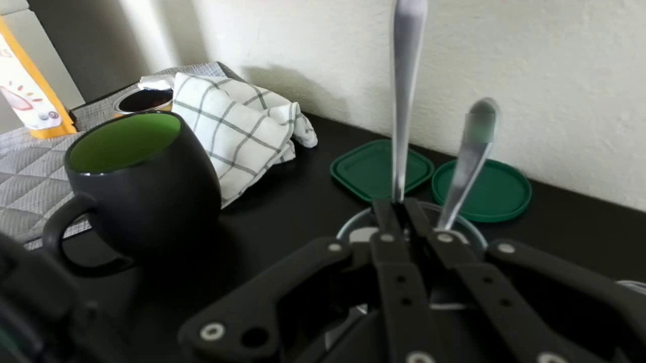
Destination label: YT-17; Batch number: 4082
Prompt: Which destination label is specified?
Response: The specified destination label is YT-17.

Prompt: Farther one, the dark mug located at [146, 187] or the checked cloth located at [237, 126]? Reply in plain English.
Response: The checked cloth is the farther one.

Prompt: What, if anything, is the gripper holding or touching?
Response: A metal utensil handle

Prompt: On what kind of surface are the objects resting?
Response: A dark countertop or tabletop

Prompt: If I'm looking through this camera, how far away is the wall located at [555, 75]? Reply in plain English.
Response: It's about 0.302 metres away.

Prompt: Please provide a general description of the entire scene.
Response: A black gripper is positioned over a round, clear-rimmed container, with two metal utensil handles rising near its fingers. A dark mug with a green interior stands to the left, near a white checked cloth and a quilted grey mat. Two green lids lie on the dark surface in front of a pale wall.

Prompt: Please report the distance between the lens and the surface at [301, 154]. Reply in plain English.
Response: Its depth is about 0.439 metres.

